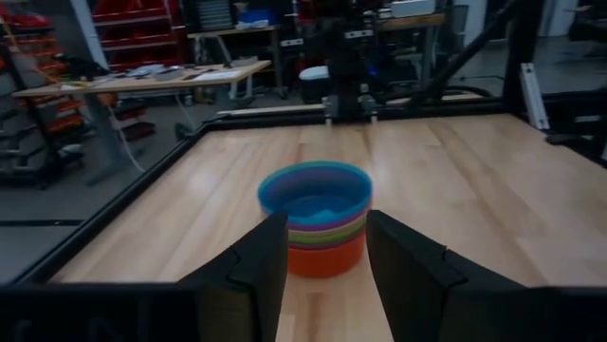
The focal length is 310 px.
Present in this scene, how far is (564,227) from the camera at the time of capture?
14.06 inches

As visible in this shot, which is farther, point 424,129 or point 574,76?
point 574,76

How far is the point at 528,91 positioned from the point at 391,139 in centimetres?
31.1

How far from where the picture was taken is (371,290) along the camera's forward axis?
302 millimetres

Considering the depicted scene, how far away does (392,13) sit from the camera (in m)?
2.346

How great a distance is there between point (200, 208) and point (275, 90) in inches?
167.24

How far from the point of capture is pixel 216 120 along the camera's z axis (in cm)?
82.8

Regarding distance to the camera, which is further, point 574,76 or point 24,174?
point 574,76

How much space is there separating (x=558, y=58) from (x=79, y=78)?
6096mm

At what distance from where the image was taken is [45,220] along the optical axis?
2.227 m

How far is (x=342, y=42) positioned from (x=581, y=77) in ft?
14.440

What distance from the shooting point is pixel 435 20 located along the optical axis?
7.276 feet

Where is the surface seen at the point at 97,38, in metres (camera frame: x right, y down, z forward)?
(-3.078, -2.000, 4.483)

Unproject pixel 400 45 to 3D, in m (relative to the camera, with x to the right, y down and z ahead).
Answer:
(0.892, -1.209, 2.868)

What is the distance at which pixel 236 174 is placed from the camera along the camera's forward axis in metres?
0.560

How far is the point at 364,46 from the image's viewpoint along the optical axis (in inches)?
21.28

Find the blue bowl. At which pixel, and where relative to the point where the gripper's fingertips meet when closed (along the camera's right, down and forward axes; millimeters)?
[315,194], offset (2, 6, 267)

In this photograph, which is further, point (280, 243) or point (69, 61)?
point (69, 61)
